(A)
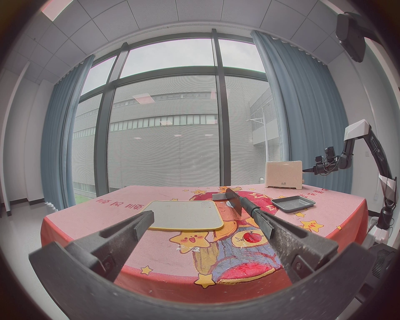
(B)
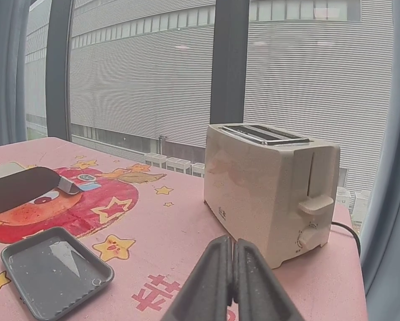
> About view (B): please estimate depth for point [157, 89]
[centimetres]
107.1
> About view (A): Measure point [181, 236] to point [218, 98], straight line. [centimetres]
119.0
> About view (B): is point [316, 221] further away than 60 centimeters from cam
no
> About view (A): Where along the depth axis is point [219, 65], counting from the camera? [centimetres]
98.5
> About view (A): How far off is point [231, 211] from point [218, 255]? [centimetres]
19.1
